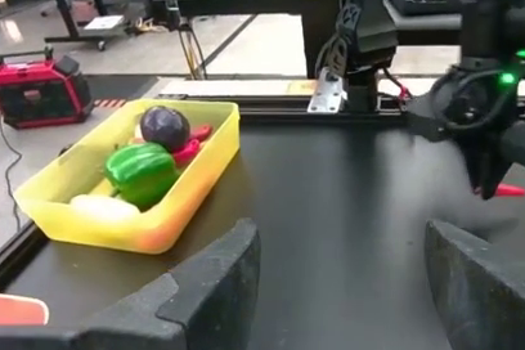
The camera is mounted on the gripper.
Q: hmm, the green pepper... left of my hand or right?
a. right
b. left
A: b
Q: Ignoring left-right and up-down, how far ahead of the fingers along the tool axis is the green pepper?
a. 149 centimetres
b. 74 centimetres
c. 37 centimetres
d. 18 centimetres
A: c
